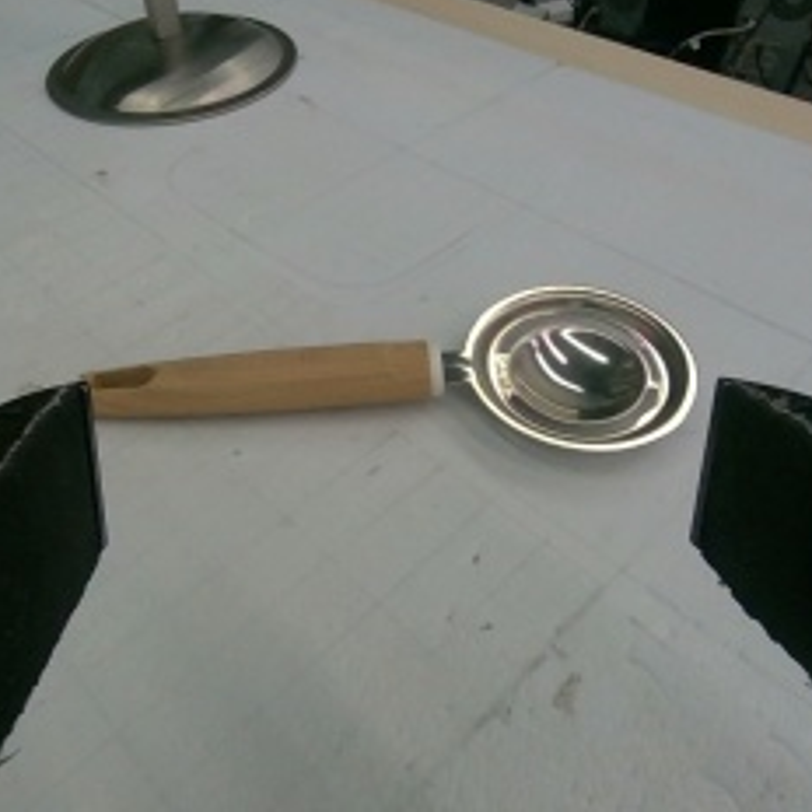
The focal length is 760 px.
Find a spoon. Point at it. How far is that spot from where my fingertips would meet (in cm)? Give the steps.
Where the fingertips would meet: pixel (377, 449), depth ≈ 11.2 cm
Spoon: pixel (579, 365), depth ≈ 24.6 cm
Ahead = object depth - fingertip depth = 24.6 - 11.2 = 13.4 cm
Right of the fingertips ≈ 7.6 cm
Down from the fingertips ≈ -1.7 cm
Straight-line distance = √(ahead² + right² + down²) = √(13.4² + 7.6² + (-1.7)²) = 15.5 cm
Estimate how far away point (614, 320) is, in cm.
25.8
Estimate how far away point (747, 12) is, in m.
1.54
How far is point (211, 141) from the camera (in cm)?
38.0
